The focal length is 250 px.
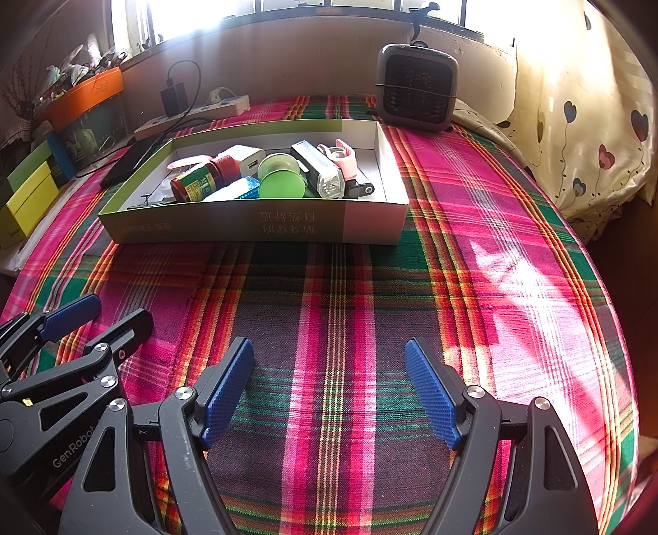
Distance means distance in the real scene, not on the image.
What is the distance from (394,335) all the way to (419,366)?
1.19 inches

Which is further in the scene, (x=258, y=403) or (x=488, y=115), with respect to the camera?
(x=488, y=115)

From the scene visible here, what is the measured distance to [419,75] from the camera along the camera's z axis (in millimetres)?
245

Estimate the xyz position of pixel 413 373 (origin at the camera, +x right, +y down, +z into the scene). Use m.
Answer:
(0.038, 0.043, 0.101)

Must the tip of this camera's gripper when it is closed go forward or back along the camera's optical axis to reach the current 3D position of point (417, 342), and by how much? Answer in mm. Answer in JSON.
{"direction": "back", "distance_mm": 25}

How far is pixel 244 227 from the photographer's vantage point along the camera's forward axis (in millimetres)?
154

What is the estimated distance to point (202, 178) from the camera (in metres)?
0.173

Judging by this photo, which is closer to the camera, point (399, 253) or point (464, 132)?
point (399, 253)

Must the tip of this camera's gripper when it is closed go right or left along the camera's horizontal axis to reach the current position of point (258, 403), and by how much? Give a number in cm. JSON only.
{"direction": "left", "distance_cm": 3.3}

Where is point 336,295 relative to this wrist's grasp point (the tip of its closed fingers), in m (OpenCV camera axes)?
(0.004, -0.026, 0.010)

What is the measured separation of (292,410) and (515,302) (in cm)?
15.0

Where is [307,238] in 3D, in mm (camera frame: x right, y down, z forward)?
(-12, -24, 160)

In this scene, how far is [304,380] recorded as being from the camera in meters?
0.111

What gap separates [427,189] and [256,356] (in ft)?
0.635

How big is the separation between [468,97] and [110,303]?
0.667 m

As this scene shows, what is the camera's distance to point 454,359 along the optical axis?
0.114 m

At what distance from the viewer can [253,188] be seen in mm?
176

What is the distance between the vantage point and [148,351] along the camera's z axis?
116mm

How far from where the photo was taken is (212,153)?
0.807 feet

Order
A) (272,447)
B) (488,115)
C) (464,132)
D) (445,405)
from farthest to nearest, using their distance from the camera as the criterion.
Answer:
(488,115) > (464,132) > (272,447) > (445,405)

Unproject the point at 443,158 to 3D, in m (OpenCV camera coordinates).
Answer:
(0.138, -0.140, 0.254)

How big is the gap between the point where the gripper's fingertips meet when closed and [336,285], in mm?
35

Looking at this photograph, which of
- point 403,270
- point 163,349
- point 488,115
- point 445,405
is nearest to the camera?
point 445,405

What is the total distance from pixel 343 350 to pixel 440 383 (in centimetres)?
5.4

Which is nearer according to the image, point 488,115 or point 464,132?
point 464,132

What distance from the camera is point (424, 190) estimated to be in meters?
0.204

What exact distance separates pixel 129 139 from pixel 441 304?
2.321ft
